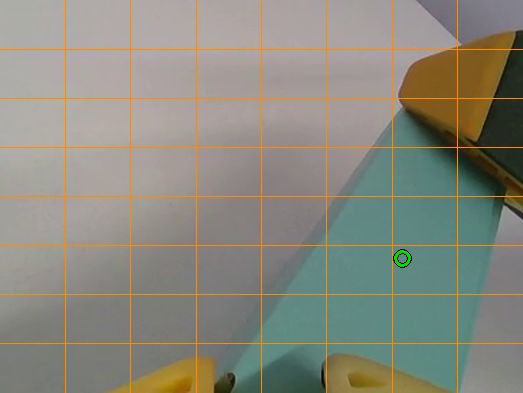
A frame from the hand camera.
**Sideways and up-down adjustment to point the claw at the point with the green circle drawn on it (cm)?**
right 2.9, up 0.5

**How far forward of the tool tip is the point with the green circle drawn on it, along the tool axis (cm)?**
3.3

